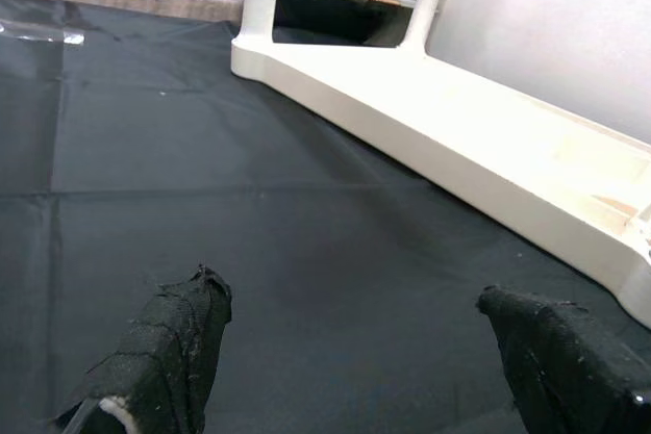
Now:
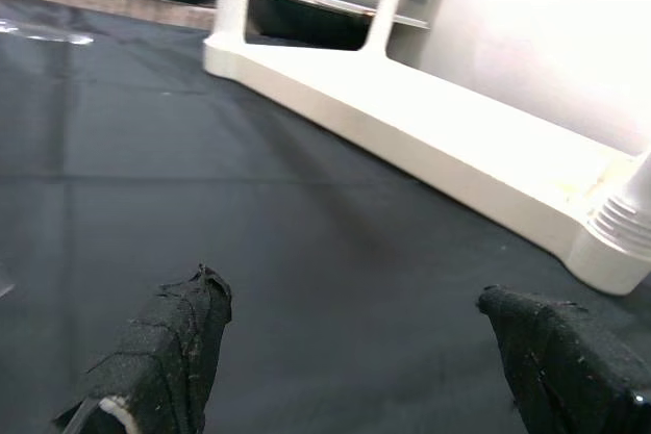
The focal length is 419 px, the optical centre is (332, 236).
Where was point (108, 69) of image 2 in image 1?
[104, 69]
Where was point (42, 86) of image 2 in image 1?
[32, 92]
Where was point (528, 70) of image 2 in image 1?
[548, 54]
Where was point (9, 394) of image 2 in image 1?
out of view
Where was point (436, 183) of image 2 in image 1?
[456, 186]
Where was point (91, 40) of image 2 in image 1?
[83, 37]
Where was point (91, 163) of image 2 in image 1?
[82, 180]
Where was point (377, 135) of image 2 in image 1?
[391, 134]
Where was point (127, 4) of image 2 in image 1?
out of view
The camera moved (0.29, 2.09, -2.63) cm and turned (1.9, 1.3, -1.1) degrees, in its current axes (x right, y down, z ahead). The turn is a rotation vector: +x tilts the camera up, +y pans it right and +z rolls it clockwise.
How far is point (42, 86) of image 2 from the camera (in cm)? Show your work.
In image 1: (32, 92)
Lens distortion: small
Without the rotation = (32, 92) rotated by (-1.9, -1.3, 1.1) degrees = (24, 99)
Parallax in x = 24 − 42 = -18 px
Pixels from centre = 24 − 332 = -308 px
Depth = (focal length × move right − pixels from centre × move ahead) / parallax = (419 × 0.29 − (-308) × (-2.63)) / (-18) = (121.51 − 810.04) / (-18) = -688.53 / (-18) = 38.3 cm
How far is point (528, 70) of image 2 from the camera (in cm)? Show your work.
In image 1: (548, 54)
Lens distortion: small
Without the rotation = (548, 54) rotated by (-1.9, -1.3, 1.1) degrees = (537, 76)
Parallax in x = 537 − 528 = 9 px, too small to triangulate
Estimated depth ≈ 74.5 cm
